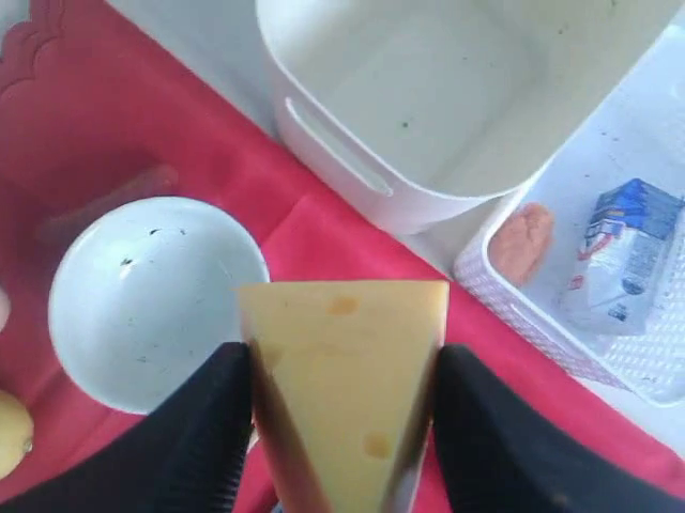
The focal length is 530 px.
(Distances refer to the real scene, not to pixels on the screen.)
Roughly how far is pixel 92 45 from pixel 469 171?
296 millimetres

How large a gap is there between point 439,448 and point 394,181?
17.3 cm

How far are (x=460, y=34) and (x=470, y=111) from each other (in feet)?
0.221

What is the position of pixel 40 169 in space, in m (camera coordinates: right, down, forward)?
(-0.210, -0.046, 0.373)

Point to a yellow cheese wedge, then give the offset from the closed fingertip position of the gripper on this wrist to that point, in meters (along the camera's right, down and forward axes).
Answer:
(343, 322), offset (-0.001, -0.016, -0.016)

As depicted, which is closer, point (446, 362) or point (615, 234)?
point (446, 362)

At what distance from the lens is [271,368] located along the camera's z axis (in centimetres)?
10.0

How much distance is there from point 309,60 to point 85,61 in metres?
0.164

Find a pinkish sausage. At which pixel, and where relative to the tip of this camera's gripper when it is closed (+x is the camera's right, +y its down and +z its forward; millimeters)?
[521, 244], offset (127, -27, 254)

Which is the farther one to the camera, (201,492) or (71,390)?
(71,390)

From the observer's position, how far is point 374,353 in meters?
0.100

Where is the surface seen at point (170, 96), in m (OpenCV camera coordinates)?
(-0.124, -0.101, 0.390)

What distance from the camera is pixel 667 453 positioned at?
1.216 ft

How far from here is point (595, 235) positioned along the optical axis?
382 millimetres

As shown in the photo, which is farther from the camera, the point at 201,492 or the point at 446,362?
the point at 446,362

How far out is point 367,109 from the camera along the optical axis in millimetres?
414

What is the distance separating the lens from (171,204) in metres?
0.335

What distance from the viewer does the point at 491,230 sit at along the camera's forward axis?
0.314 m

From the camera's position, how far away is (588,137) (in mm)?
427
